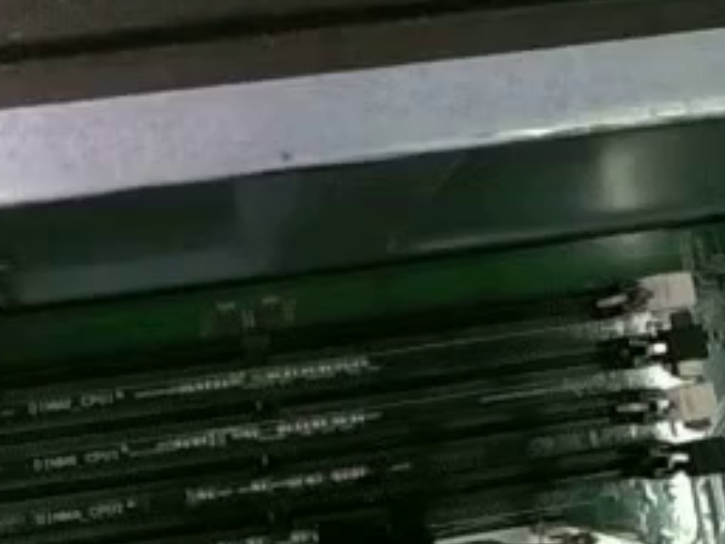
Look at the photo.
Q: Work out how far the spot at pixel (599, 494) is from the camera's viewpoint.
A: Approx. 224 mm
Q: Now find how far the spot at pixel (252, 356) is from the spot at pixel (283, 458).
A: Approx. 20 mm
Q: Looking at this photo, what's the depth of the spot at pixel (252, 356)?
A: Approx. 219 mm
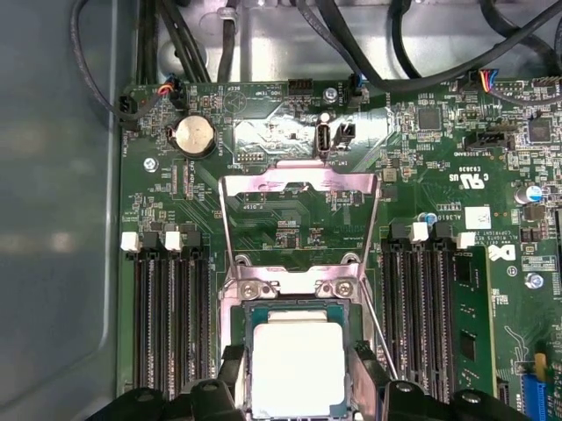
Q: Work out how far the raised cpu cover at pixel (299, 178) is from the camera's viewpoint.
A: Approx. 180 mm
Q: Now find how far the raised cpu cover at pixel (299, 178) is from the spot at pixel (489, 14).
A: Approx. 127 mm
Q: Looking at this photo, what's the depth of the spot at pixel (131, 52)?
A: Approx. 198 mm
